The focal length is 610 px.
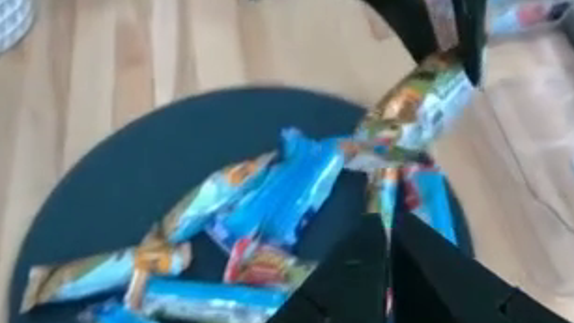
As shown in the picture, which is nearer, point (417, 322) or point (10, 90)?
point (417, 322)

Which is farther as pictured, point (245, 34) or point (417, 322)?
point (245, 34)

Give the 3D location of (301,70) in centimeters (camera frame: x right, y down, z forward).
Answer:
(1.7, -9.7, 64.5)

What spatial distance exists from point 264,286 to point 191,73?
0.872 feet

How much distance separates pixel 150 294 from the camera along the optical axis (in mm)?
475

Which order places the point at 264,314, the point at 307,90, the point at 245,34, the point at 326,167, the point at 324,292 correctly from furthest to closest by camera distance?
the point at 245,34 > the point at 307,90 > the point at 326,167 > the point at 264,314 > the point at 324,292

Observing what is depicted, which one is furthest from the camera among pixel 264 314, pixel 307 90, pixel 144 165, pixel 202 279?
pixel 307 90

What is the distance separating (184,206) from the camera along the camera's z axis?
1.718 feet

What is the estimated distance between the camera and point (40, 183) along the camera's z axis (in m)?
0.578

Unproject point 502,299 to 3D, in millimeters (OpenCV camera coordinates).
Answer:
(26, 16, 71)

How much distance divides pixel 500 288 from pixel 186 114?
1.822 ft

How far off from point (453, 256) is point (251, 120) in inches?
20.56

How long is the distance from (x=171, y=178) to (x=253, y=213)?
3.79 inches

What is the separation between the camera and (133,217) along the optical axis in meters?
0.543

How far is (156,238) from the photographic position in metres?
0.515

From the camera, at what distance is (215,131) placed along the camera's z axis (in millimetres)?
595

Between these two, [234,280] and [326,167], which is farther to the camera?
[326,167]

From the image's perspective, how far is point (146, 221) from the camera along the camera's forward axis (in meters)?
0.540

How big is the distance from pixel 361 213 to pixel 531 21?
31.6 cm

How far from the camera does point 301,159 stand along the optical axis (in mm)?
547

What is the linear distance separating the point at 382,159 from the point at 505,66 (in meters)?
0.419

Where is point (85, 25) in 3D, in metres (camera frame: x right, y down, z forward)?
(-0.229, -0.156, 0.709)

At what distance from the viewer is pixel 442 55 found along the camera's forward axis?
12.03 inches
